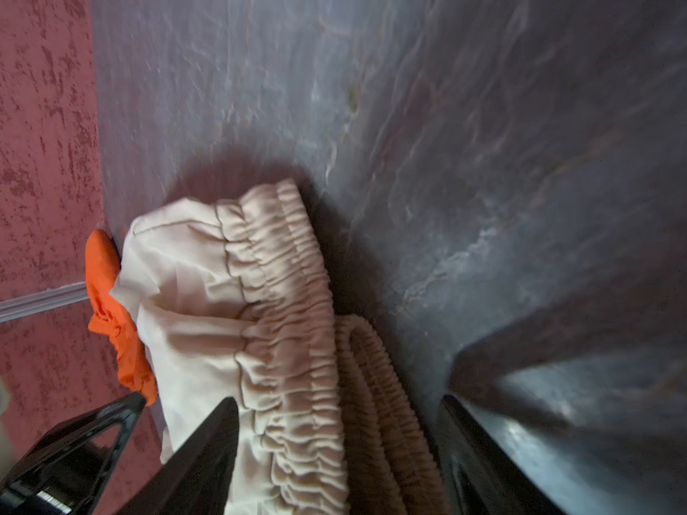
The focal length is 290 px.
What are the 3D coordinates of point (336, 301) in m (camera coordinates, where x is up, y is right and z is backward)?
(-0.019, -0.003, -0.134)

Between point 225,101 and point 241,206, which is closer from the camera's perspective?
point 241,206

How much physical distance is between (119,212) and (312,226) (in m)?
0.470

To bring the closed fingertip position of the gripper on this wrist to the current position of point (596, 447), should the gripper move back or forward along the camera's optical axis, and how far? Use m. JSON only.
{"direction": "back", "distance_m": 0.018}

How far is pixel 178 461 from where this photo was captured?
0.221 feet

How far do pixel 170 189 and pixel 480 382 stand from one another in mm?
278

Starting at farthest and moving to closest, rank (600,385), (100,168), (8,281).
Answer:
(8,281) > (100,168) > (600,385)

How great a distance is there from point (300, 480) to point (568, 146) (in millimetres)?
120

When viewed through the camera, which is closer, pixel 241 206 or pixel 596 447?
pixel 596 447

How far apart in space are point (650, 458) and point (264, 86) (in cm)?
17.3

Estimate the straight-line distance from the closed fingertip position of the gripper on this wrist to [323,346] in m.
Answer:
0.022

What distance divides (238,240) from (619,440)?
0.457ft

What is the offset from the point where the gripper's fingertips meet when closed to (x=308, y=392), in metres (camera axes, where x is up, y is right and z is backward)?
(0.002, -0.009, -0.011)

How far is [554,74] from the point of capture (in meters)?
0.065

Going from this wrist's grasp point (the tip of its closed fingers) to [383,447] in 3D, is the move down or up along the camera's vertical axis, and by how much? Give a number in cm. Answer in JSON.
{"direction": "down", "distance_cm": 2.2}

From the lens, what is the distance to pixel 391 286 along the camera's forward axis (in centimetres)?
11.0

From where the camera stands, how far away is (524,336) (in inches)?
3.25

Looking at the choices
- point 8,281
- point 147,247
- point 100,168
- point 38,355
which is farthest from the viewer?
point 38,355

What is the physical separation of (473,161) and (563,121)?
20 millimetres

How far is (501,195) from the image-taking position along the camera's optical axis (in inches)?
3.06

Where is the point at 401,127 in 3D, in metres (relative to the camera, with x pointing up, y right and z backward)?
(0.039, 0.018, -0.093)

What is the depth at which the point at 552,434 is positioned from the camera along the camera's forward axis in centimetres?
8.4

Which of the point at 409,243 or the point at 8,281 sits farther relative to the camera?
the point at 8,281

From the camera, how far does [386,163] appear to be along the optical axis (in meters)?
0.099

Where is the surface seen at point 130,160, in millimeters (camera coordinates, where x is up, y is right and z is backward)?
(108, -253, -332)

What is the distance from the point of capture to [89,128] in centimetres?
45.0

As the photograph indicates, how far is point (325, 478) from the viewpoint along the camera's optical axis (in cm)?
9.9
